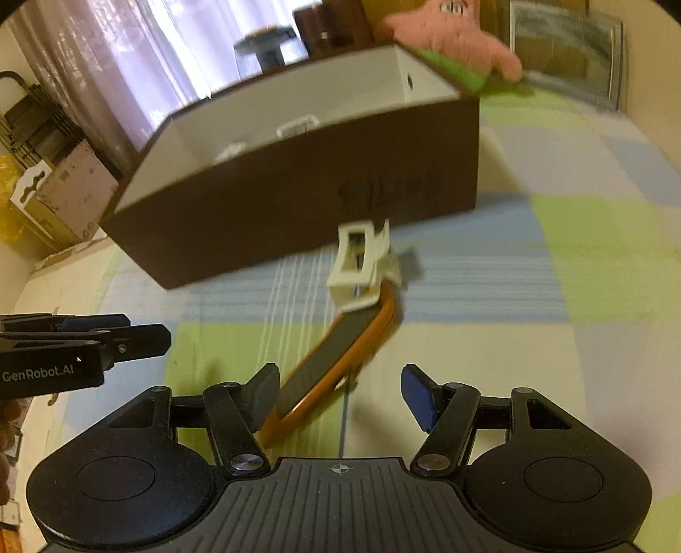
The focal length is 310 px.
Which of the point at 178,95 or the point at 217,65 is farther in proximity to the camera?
the point at 178,95

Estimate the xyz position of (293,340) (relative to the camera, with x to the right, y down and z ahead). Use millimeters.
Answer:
(-37, 37, 253)

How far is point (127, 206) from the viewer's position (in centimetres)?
22.3

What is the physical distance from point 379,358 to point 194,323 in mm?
184

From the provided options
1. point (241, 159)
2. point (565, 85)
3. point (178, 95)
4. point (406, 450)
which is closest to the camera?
point (406, 450)

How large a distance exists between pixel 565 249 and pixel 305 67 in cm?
38.1

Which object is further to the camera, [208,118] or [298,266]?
[208,118]

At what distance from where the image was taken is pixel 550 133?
12.41 inches

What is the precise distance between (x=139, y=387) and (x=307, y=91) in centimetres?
42.3

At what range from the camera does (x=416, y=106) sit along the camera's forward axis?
0.619 feet

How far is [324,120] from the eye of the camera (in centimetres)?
42.0

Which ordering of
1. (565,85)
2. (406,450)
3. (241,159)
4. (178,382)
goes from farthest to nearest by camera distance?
(565,85) > (178,382) > (241,159) > (406,450)

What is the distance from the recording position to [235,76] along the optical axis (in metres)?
1.21

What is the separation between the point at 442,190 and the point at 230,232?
0.19m

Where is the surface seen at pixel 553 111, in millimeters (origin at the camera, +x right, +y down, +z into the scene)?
(325, -280, 341)

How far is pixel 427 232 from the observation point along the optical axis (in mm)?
278

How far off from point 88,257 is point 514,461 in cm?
146.0

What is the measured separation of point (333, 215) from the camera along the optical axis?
26.7cm

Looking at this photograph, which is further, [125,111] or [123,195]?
[125,111]

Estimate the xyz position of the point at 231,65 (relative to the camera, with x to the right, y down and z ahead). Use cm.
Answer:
(-51.3, -109.1, 115.7)

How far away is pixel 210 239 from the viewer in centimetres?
27.2

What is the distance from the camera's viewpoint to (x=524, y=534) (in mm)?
34

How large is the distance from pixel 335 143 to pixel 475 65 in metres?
0.33
